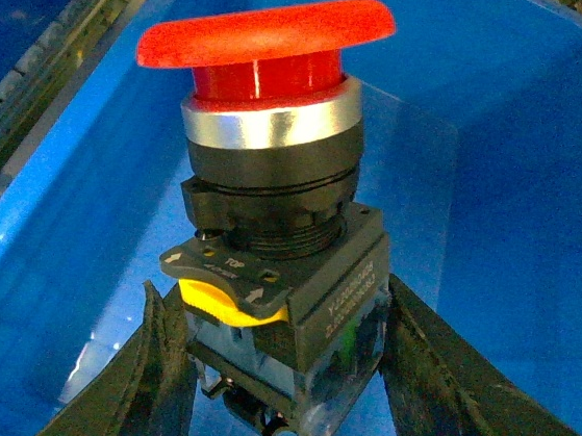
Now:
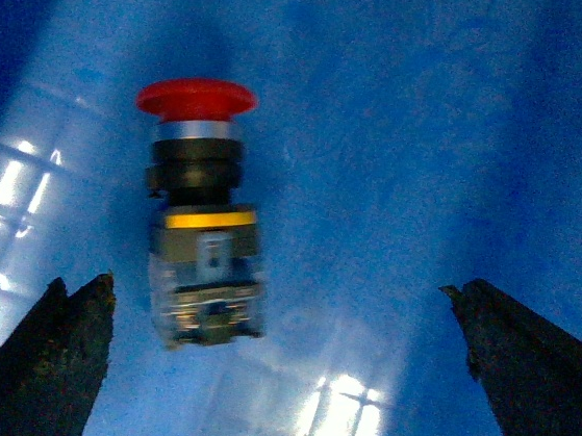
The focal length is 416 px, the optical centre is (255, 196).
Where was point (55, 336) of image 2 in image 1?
on the gripper
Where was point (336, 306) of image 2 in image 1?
hidden
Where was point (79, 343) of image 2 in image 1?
on the gripper
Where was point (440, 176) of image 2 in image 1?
[371, 188]
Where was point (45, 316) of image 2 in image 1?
on the gripper
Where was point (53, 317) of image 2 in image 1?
on the gripper
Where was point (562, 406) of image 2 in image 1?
on the gripper
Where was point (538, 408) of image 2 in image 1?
on the gripper
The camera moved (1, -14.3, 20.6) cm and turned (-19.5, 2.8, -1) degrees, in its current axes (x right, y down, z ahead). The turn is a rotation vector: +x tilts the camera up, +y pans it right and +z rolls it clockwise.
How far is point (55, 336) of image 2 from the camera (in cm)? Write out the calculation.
In image 1: it moves with the camera, so can't triangulate
Depth by eye ~ 7.5 cm
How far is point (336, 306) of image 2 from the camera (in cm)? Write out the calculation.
In image 1: hidden, so can't triangulate
Depth by eye ~ 18.7 cm
